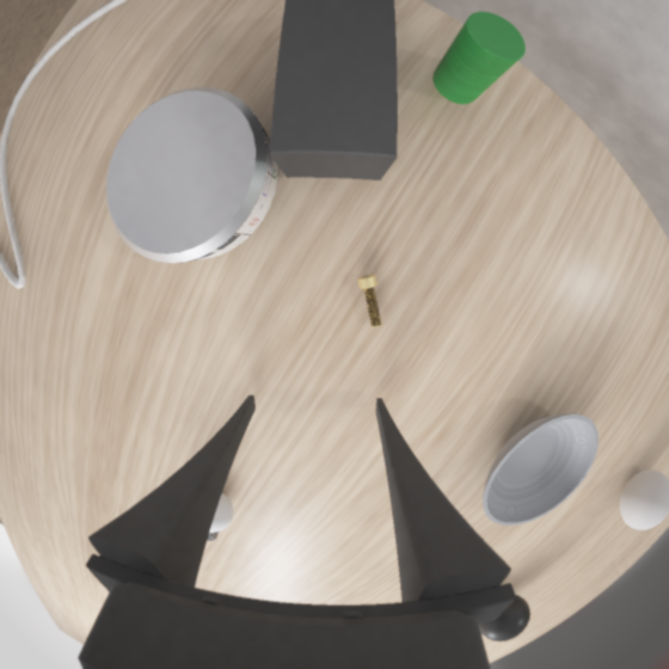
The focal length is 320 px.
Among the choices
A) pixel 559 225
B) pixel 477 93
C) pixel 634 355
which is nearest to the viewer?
pixel 477 93

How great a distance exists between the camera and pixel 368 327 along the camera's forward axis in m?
0.168

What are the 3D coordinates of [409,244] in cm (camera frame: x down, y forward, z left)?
(-4.7, 15.6, -3.8)

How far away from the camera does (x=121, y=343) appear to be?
171 millimetres

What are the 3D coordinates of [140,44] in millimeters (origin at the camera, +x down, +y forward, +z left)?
(-188, 115, 126)

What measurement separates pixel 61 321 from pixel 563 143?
0.355m

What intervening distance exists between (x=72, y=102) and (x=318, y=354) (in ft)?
0.821

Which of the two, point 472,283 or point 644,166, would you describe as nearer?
point 472,283

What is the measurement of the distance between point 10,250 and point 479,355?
1.157 ft

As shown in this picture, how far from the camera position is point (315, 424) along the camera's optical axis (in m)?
0.185

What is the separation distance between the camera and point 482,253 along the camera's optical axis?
15.7 cm

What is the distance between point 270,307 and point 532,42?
0.601 meters

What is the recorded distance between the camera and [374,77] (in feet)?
0.305

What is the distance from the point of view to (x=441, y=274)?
0.160 metres

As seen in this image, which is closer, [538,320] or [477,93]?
[477,93]

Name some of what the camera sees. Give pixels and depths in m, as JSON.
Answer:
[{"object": "block", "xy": [336, 90], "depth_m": 0.095}, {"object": "bowl", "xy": [539, 468], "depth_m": 0.195}, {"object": "ball", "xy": [644, 498], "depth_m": 0.173}, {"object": "can", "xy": [190, 176], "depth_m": 0.114}, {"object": "cylinder", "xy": [478, 57], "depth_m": 0.087}, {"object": "bolt", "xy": [370, 298], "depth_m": 0.157}]

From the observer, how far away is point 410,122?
13.7 cm

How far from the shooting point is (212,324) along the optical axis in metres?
0.168
